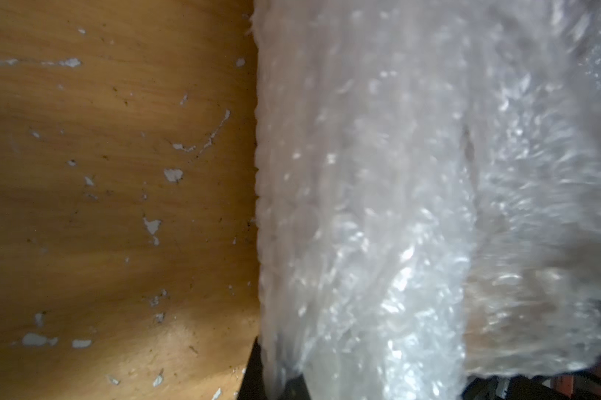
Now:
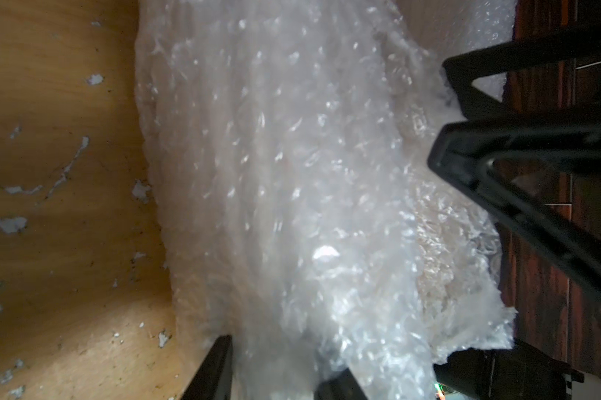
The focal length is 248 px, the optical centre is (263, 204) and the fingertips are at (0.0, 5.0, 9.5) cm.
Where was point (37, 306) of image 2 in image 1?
[180, 247]
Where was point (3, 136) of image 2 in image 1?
[176, 102]
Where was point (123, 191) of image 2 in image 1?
[248, 160]
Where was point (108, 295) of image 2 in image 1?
[228, 250]
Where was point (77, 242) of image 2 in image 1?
[213, 198]
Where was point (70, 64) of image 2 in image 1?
[225, 48]
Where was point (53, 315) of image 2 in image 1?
[190, 257]
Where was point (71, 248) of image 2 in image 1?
[208, 203]
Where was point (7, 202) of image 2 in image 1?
[172, 156]
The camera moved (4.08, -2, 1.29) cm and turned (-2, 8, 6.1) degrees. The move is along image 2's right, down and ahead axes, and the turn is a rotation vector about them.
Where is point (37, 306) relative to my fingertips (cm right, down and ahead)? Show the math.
In image 1: (180, 247)
Lens distortion: small
With the camera's turn undone = (180, 247) rotated by (2, -8, -6.1) degrees = (145, 251)
Shift in x = 145 - 37 = 108 px
Pixels from centre = 145 - 263 = -118 px
Depth = (focal length * move right - pixels from centre * move ahead) / shift = (248 * 4.08 - (-118) * 1.29) / 108 = (1011.84 - (-152.22)) / 108 = 1164.06 / 108 = 10.8 cm
Right of the camera ~ -9.9 cm
Down from the camera ~ 4.1 cm
Offset = (right, down, depth) - fingertips = (-9.9, 4.1, 10.8) - (0.0, 5.0, 9.5) = (-9.9, -0.9, 1.3) cm
Between the fingers? no
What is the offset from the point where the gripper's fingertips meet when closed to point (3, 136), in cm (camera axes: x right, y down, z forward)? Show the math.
In image 1: (176, 102)
Lens distortion: small
With the camera's turn undone = (176, 102) rotated by (2, -8, -6.1) degrees = (121, 97)
Shift in x = 121 - 3 = 118 px
Pixels from centre = 121 - 263 = -142 px
Depth = (focal length * move right - pixels from centre * move ahead) / shift = (248 * 4.08 - (-142) * 1.29) / 118 = (1011.84 - (-183.18)) / 118 = 1195.02 / 118 = 10.1 cm
Right of the camera ~ -10.7 cm
Down from the camera ~ -2.6 cm
Offset = (right, down, depth) - fingertips = (-10.7, -2.6, 10.1) - (0.0, 5.0, 9.5) = (-10.7, -7.6, 0.6) cm
Between the fingers? no
